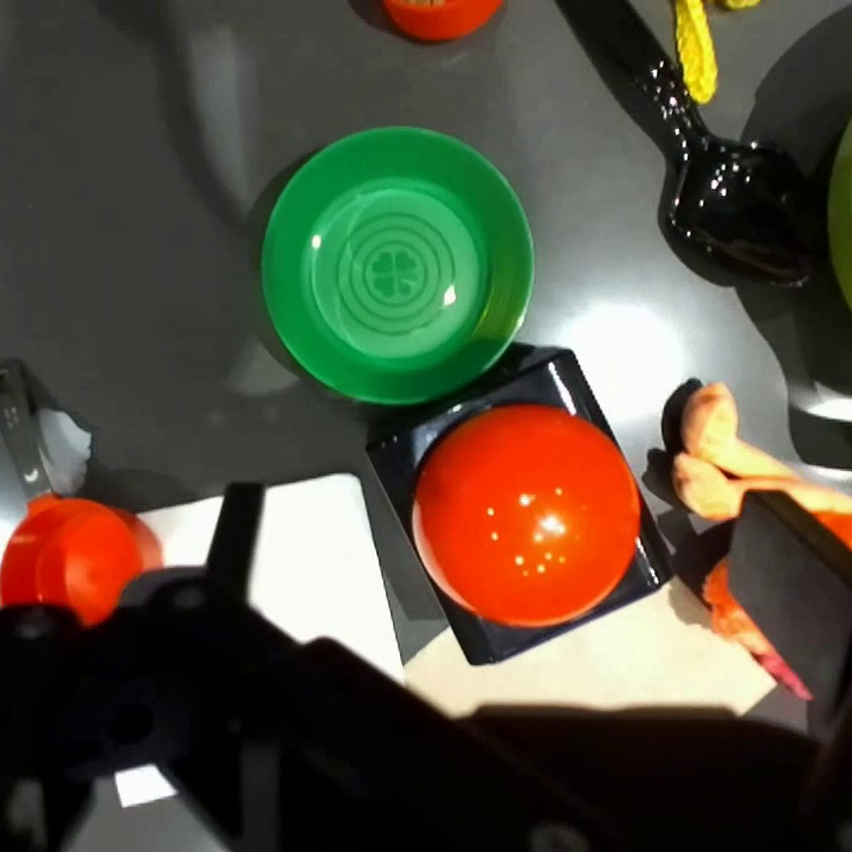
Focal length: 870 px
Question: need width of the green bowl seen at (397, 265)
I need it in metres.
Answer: 0.121 m

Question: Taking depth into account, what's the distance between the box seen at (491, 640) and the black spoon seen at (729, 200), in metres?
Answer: 0.226 m

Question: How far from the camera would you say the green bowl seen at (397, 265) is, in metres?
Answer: 0.423 m

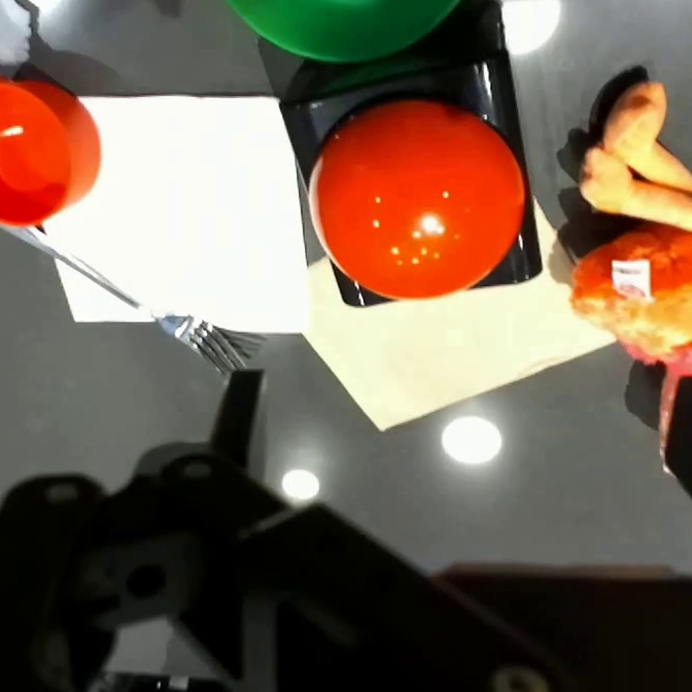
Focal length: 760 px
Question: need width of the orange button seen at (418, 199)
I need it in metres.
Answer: 0.089 m

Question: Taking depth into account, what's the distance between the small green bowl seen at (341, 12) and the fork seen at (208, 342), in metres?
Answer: 0.234 m

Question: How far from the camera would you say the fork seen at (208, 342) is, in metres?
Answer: 0.497 m

